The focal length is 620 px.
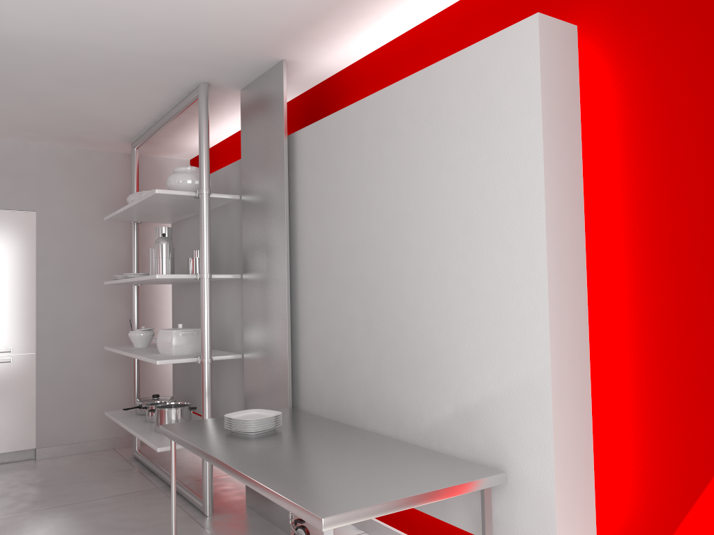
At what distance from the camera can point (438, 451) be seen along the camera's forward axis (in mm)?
2425

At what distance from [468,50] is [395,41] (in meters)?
0.97

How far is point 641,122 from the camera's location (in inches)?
80.6

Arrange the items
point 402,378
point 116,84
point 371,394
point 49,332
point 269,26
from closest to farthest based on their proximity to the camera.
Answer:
point 402,378 < point 371,394 < point 269,26 < point 116,84 < point 49,332

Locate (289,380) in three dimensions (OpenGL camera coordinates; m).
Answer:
(-0.36, -0.61, -3.35)

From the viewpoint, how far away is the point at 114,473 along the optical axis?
4.59 m

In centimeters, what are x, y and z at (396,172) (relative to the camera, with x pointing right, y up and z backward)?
(17, 41, -267)

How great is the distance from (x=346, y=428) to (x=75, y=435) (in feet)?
11.2

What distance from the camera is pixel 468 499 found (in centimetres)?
229

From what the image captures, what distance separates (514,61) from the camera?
83.2 inches

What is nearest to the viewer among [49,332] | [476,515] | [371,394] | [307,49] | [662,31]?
[662,31]

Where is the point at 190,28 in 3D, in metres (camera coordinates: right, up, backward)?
(-0.81, 1.17, -3.02)

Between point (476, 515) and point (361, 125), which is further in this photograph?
point (361, 125)

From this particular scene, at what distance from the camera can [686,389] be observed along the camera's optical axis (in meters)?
1.92

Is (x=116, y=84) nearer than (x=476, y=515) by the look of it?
No

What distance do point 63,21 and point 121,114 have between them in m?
1.51

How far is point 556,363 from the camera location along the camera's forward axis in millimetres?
1994

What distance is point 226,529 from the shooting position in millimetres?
3425

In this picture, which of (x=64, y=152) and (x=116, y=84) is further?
(x=64, y=152)

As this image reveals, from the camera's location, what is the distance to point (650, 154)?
2018 millimetres

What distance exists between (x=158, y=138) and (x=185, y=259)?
1.02m

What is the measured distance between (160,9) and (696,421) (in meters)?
2.69

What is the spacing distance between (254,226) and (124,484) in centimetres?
211
